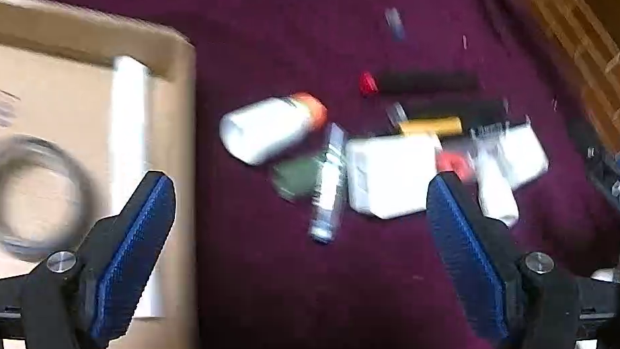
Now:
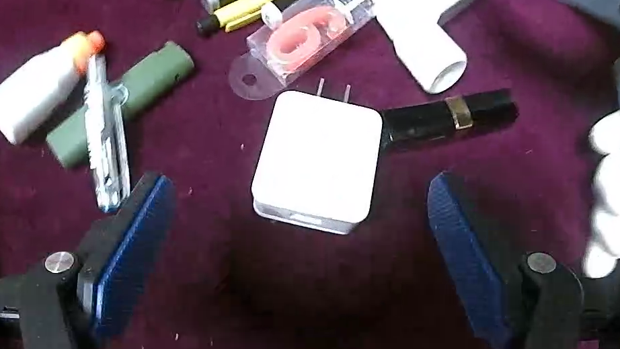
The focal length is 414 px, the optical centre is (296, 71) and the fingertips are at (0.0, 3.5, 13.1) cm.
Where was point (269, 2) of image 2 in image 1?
[433, 133]
